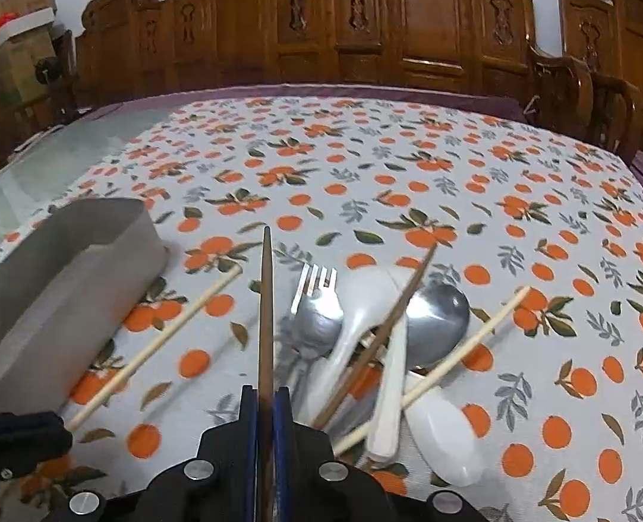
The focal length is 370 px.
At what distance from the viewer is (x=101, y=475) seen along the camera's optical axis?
146 mm

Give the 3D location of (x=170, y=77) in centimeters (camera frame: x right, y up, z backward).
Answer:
(-62.4, 83.7, -137.5)

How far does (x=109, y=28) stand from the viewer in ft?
4.38

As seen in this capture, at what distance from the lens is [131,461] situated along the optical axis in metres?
0.15

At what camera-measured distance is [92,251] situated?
0.30m

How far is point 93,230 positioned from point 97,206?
32 millimetres

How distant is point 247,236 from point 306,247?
0.05 m

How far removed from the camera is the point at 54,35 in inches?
56.19

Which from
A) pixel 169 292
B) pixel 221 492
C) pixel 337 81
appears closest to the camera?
pixel 221 492

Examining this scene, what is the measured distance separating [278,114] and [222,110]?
0.13 meters

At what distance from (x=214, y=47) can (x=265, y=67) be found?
0.26 metres

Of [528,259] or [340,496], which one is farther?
[528,259]

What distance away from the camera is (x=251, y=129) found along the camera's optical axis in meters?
0.52

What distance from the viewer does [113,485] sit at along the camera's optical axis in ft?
0.47

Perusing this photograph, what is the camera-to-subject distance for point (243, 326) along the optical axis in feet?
0.74

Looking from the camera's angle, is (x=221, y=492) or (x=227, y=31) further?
(x=227, y=31)

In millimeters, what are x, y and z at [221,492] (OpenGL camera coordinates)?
(-20, -50, -65)

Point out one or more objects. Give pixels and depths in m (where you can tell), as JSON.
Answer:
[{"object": "fork", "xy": [312, 282], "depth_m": 0.239}, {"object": "dark brown chopstick", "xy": [265, 312]}, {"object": "large steel spoon", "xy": [437, 318], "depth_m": 0.180}]
